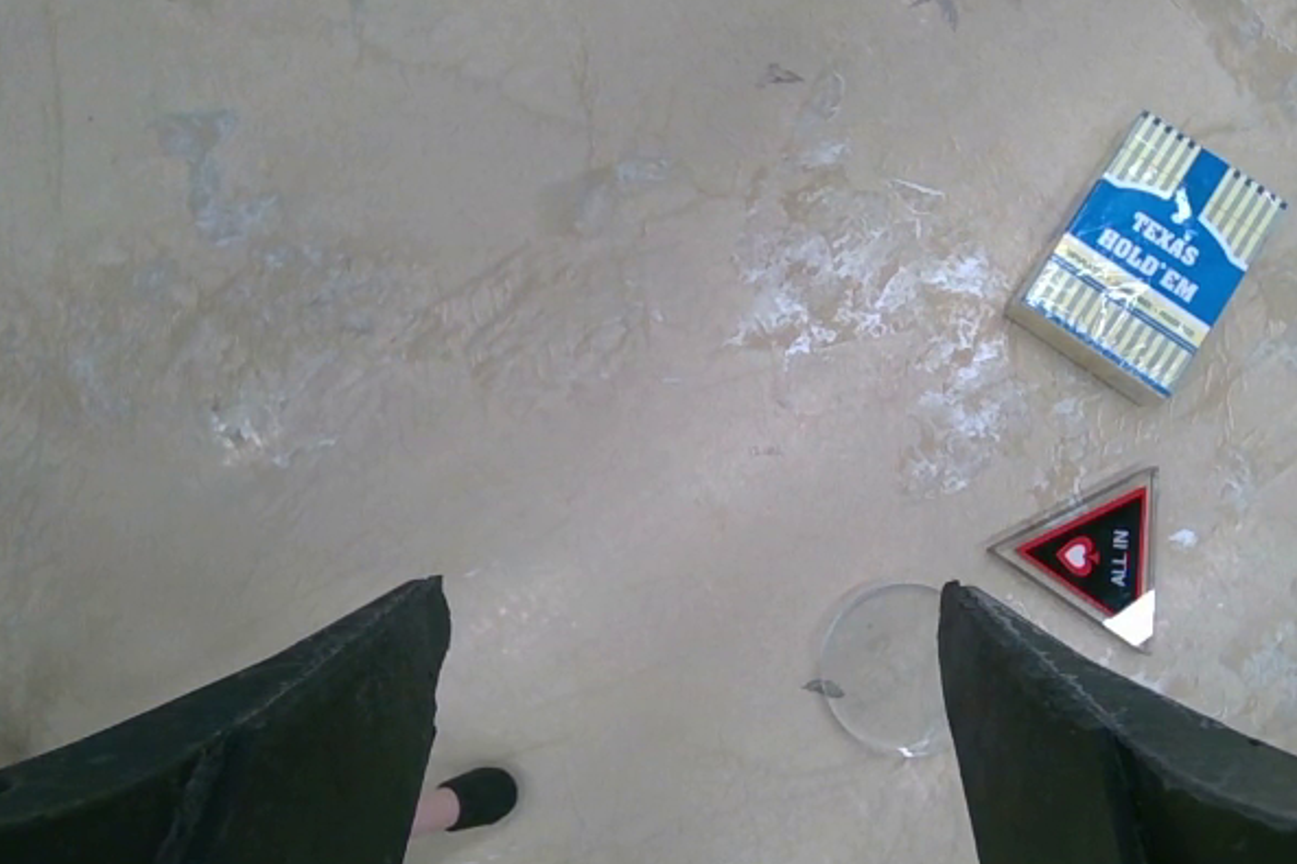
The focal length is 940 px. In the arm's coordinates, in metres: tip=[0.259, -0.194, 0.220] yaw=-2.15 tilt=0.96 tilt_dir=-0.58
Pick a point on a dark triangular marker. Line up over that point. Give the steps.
Dark triangular marker: at (1079, 547)
Going straight down, the gripper lands at: (713, 576)
Gap right in the image ≈ 0.138 m
Gap up in the image ≈ 0.010 m
Image right, in the arm's axes = (cos(yaw), sin(yaw)) = (cos(-2.15), sin(-2.15)) = (-0.547, -0.837)
Image up, in the arm's axes = (-sin(yaw), cos(yaw)) = (0.837, -0.547)
Move = gap right · image right + gap up · image up = 0.138 · (-0.547, -0.837) + 0.010 · (0.837, -0.547) = (-0.067, -0.121) m
Goal = tip + move = (0.259, -0.194) + (-0.067, -0.121) = (0.192, -0.315) m
Distance to move = √((-0.067)² + (-0.121)²) = 0.138 m
Already lined up (within 0.02 m)? 0.138 ≥ 0.02, so no
